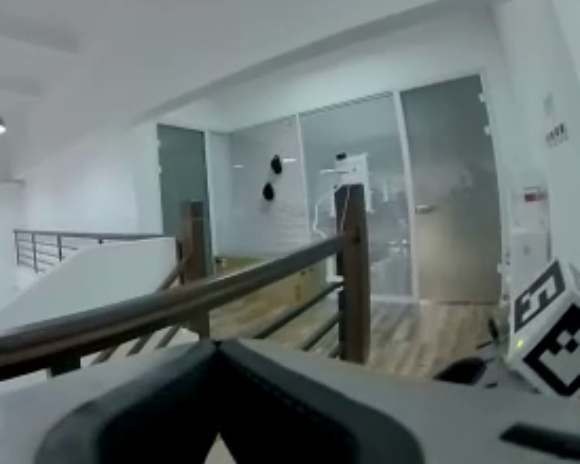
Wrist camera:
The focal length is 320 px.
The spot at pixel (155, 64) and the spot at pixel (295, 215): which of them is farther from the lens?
the spot at pixel (295, 215)
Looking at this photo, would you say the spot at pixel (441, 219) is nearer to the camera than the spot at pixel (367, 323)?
nope
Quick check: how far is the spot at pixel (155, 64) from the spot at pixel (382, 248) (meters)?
approx. 3.29 m
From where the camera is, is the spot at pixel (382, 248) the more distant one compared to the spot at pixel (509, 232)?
yep
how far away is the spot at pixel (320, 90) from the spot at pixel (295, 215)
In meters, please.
approx. 1.72 m
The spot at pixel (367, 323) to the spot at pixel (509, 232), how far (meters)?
approx. 2.25 m
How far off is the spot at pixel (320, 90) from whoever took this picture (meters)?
approx. 4.00 m
